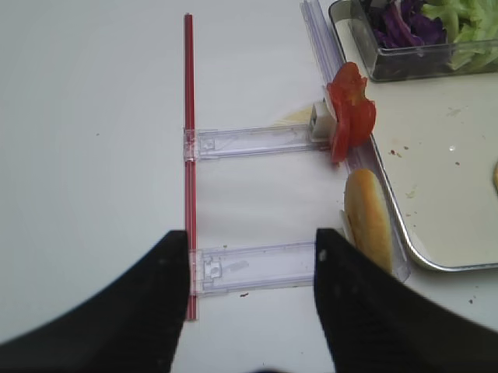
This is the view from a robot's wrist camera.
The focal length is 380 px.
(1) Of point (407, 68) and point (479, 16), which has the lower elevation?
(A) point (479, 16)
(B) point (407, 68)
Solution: (B) point (407, 68)
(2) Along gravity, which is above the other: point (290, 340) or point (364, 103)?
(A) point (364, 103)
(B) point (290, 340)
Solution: (A) point (364, 103)
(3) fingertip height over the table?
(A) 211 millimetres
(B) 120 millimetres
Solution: (A) 211 millimetres
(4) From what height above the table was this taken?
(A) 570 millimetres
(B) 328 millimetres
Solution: (B) 328 millimetres
